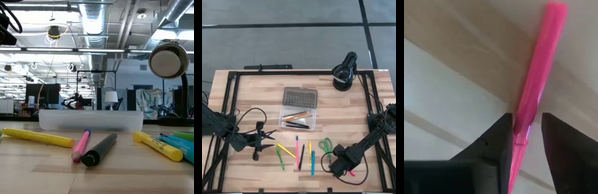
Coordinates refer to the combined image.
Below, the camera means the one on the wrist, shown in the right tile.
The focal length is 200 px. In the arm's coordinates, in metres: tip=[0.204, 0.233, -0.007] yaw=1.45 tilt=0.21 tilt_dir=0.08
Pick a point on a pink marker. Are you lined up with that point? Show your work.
Pink marker: at (534, 77)
Going straight down, the gripper lands at: (528, 119)
Offset right in the image ≈ 0.002 m
Offset up in the image ≈ 0.026 m
Image right, in the arm's axes = (cos(yaw), sin(yaw)) = (cos(1.45), sin(1.45)) = (0.121, 0.993)
Image up, in the arm's axes = (-sin(yaw), cos(yaw)) = (-0.993, 0.121)
Move = offset right × image right + offset up × image up = 0.002 × (0.121, 0.993) + 0.026 × (-0.993, 0.121) = (-0.026, 0.005) m
Target = tip + move = (0.204, 0.233) + (-0.026, 0.005) = (0.178, 0.238) m
Length of the move = √((-0.026)² + 0.005²) = 0.026 m
Lined up (within 0.02 m)? 0.026 ≥ 0.02, so no
